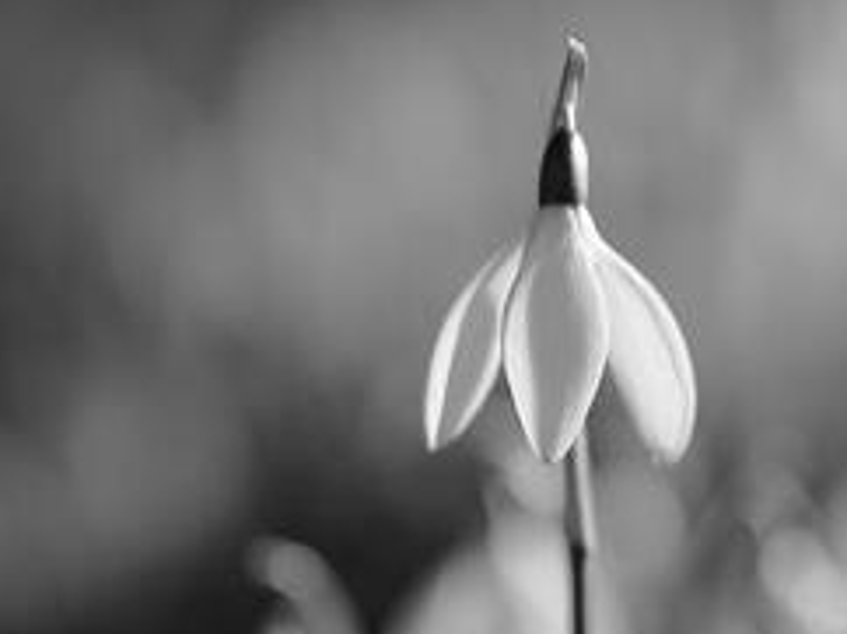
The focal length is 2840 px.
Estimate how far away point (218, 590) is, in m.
0.280
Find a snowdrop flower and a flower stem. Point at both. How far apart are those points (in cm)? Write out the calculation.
Snowdrop flower: at (561, 320), depth ≈ 26.2 cm
Flower stem: at (586, 632), depth ≈ 26.7 cm
Gap in the image plane ≈ 2.9 cm
Depth gap = 26.7 − 26.2 = 0.5 cm
Straight-line distance = √(gap in the image plane² + depth gap²) = √(2.9² + 0.5²) = 2.9 cm
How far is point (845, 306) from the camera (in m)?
0.275
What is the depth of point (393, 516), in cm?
27.8
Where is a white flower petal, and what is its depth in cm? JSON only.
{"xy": [554, 334], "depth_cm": 26.2}
